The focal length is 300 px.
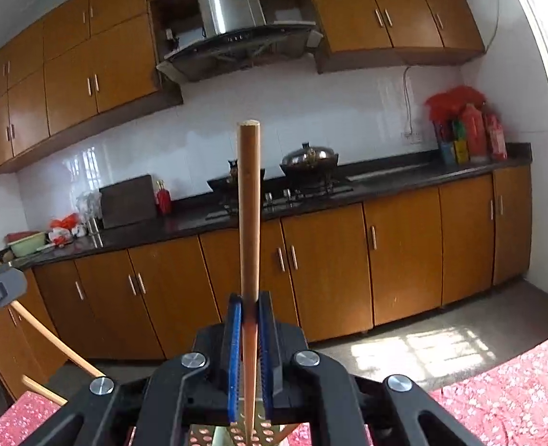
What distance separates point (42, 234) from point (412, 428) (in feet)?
7.982

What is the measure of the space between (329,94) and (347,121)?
8.15 inches

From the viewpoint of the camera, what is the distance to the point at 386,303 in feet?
4.604

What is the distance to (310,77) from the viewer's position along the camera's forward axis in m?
1.716

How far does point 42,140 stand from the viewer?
1.403 meters

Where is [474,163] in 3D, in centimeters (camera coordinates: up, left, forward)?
(33.8, -115.8, 140.0)

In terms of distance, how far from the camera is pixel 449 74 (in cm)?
168.9

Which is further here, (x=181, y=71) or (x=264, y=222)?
(x=181, y=71)

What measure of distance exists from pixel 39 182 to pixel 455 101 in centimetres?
309.6

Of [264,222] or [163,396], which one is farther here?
[264,222]

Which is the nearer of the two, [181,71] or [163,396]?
[163,396]

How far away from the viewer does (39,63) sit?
1.289 meters

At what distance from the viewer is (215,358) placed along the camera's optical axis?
79 millimetres

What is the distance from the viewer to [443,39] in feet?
4.303

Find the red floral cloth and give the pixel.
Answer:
(540, 406)

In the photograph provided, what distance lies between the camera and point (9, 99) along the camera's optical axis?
132.5 cm

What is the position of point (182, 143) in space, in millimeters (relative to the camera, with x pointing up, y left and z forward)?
(507, 579, 1787)

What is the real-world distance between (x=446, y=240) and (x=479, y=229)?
23.3 centimetres
